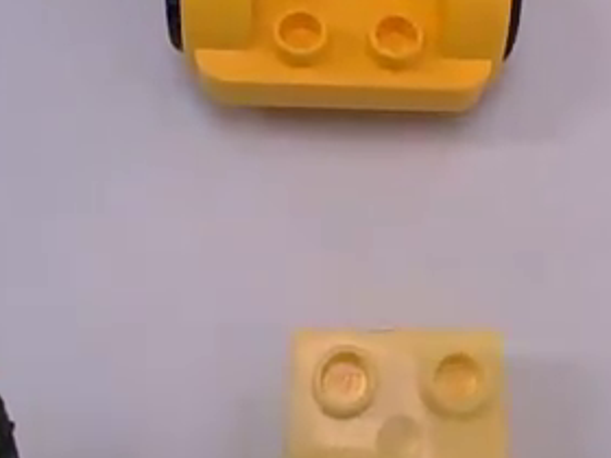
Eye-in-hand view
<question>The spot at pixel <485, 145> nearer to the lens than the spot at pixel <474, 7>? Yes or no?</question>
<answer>No</answer>
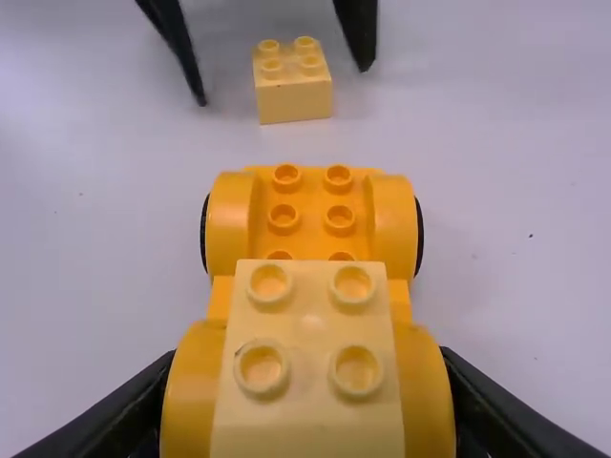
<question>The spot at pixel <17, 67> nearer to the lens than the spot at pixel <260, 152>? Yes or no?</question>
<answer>No</answer>
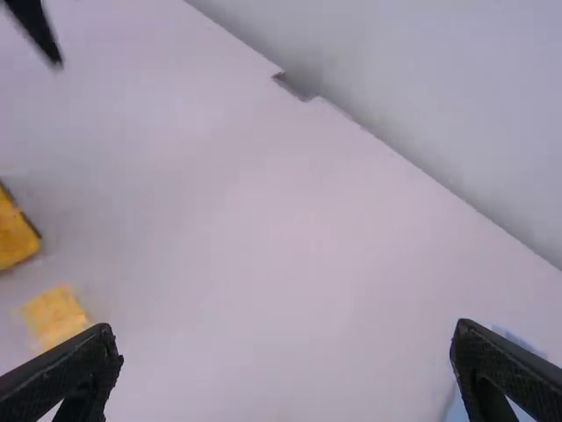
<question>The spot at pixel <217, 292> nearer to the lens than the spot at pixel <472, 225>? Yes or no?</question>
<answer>Yes</answer>
